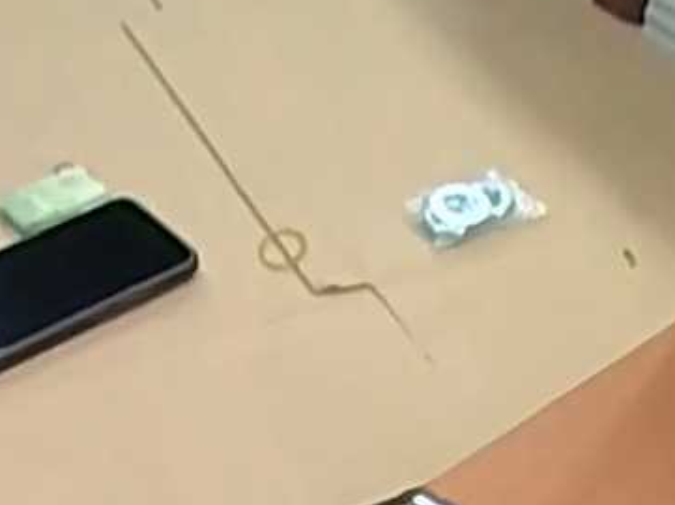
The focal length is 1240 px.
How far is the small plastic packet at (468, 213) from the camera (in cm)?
73.0
